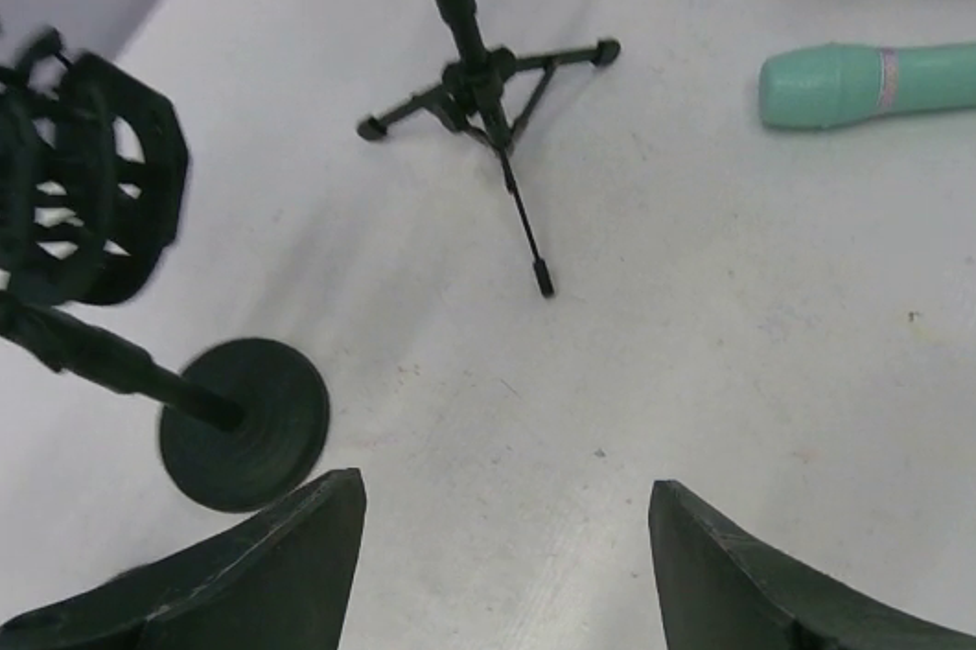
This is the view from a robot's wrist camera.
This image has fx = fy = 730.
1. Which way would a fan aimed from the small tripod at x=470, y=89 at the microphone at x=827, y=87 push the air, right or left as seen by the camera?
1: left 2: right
2
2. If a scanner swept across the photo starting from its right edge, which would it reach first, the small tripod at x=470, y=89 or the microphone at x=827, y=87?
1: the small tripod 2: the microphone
2
